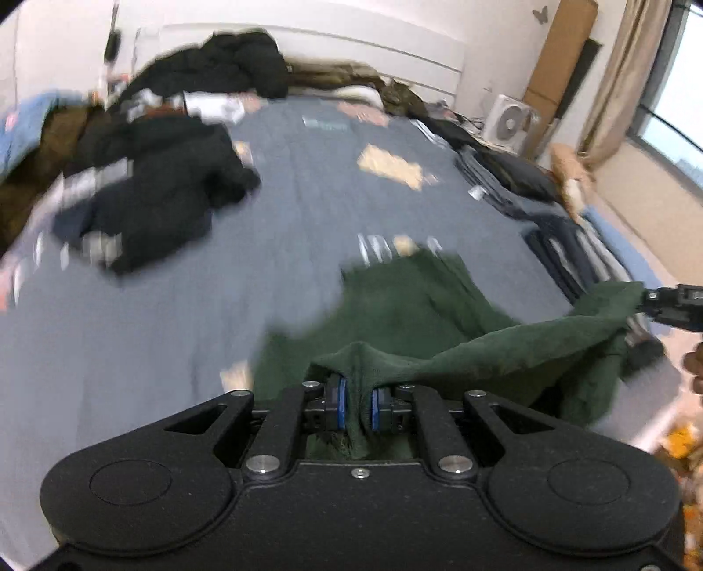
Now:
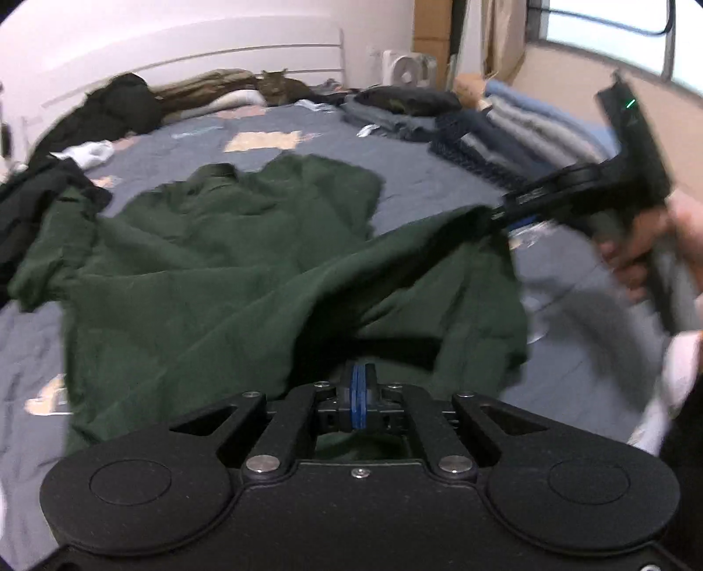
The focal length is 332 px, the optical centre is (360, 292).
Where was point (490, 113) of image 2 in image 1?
[580, 234]
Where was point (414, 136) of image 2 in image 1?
[514, 214]
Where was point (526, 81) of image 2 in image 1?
[611, 174]
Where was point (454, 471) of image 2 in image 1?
on the gripper
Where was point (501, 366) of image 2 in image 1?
hidden
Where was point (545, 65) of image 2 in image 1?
[632, 164]
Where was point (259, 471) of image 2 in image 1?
on the gripper
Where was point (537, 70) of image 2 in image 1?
[624, 167]
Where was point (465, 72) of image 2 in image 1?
[563, 142]
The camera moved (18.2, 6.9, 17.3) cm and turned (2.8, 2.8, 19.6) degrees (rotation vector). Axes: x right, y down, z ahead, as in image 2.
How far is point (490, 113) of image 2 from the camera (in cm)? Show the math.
Match in image 1: (580, 234)
Lens distortion: too large to triangulate
Estimated depth: about 54.1 cm
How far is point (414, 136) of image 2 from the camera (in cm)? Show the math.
Match in image 1: (514, 214)
Lens distortion: too large to triangulate
Estimated depth: about 75.5 cm
